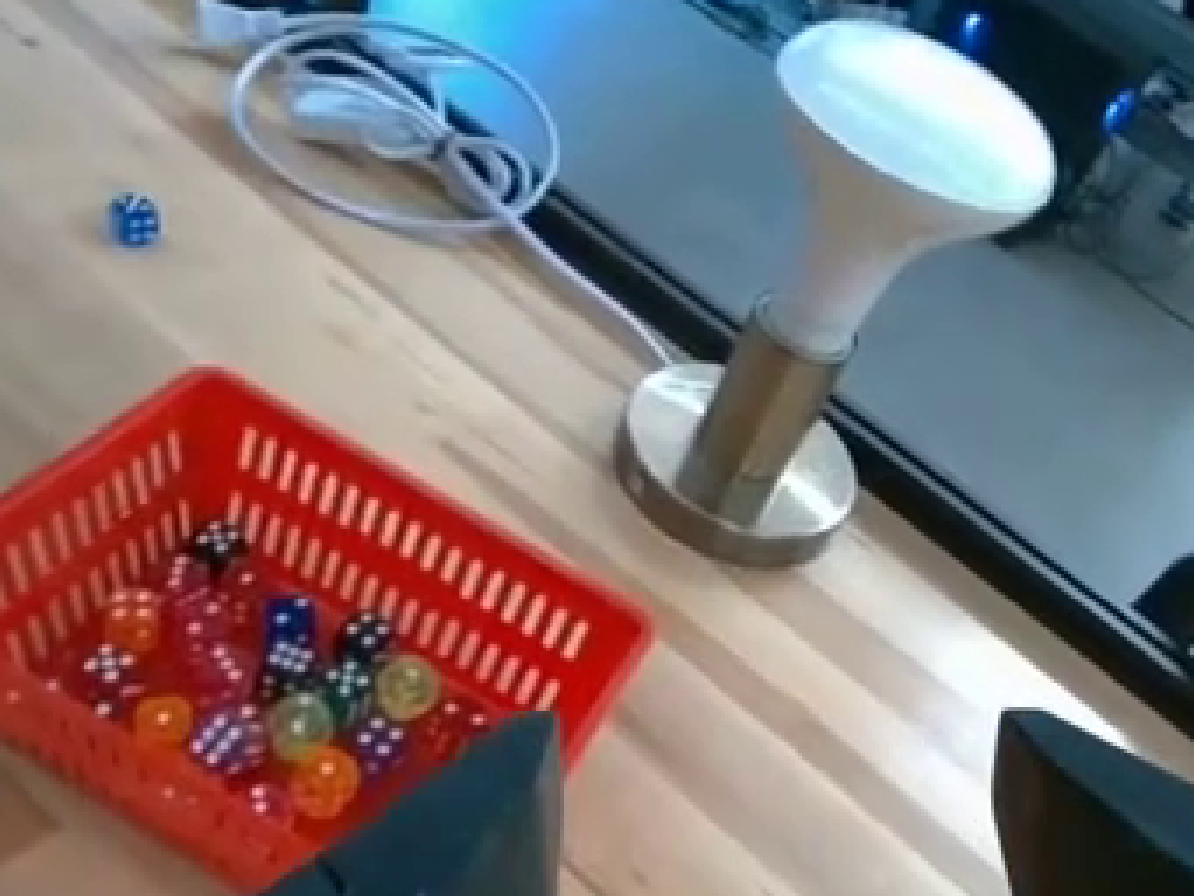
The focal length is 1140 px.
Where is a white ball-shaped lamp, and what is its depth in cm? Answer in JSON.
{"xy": [926, 148], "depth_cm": 34.0}
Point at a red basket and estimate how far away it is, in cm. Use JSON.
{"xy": [530, 631], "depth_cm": 33.1}
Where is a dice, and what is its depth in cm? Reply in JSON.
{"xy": [131, 211], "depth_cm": 42.9}
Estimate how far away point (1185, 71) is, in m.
2.711
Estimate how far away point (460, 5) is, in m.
2.715
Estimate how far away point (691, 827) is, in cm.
34.7
